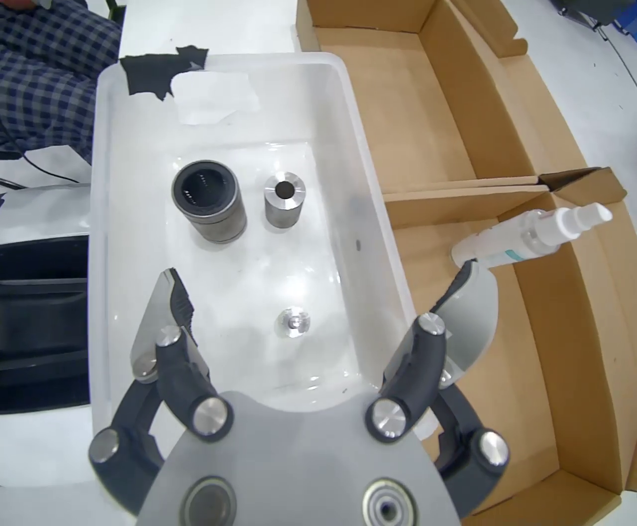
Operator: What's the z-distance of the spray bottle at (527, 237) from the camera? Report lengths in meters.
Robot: roughly 0.185 metres
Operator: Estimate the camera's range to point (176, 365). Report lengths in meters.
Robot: roughly 0.074 metres
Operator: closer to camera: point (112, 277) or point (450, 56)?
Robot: point (112, 277)
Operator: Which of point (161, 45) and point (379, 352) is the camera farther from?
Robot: point (161, 45)
